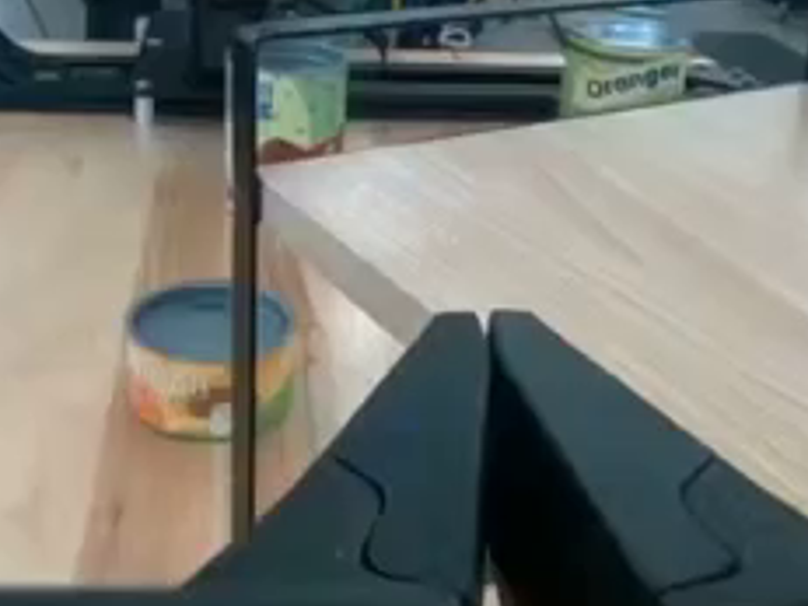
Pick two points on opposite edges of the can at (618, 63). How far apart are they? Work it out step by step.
Actual span: about 6.4 cm
Edge pixels: (564, 63), (687, 63)
Apparent span = 687 - 564 = 123 px
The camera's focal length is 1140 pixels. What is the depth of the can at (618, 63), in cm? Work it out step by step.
Depth = focal length * actual span / apparent span = 1140 * 6.4 / 123 = 59.3 cm
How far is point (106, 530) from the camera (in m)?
0.364
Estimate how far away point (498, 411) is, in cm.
8.8
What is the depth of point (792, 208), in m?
0.260
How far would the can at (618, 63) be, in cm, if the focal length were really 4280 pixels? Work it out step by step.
Depth = focal length * actual span / apparent span = 4280 * 6.4 / 123 = 222.7 cm
